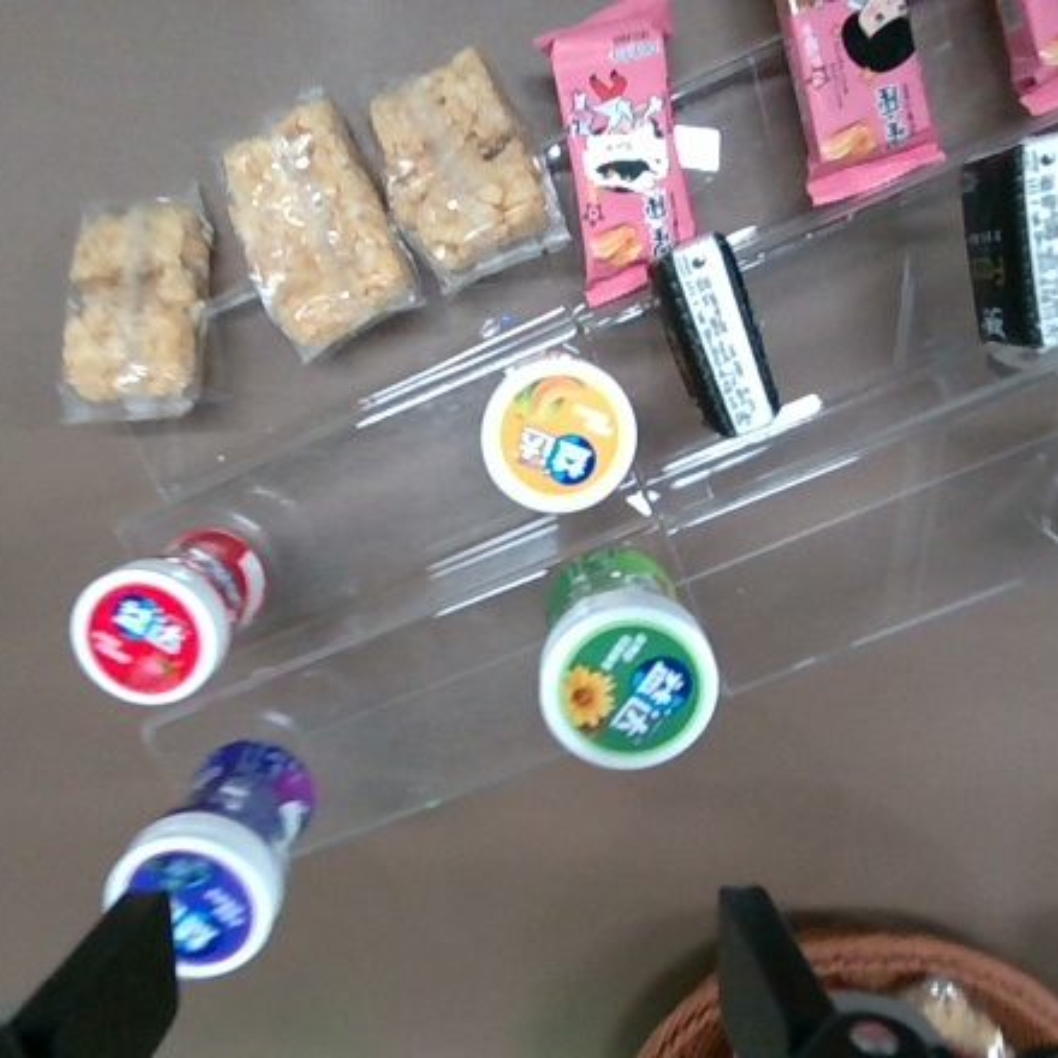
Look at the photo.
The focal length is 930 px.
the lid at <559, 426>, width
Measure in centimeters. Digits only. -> 5.4
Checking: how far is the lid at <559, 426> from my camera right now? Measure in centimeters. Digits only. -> 32.5
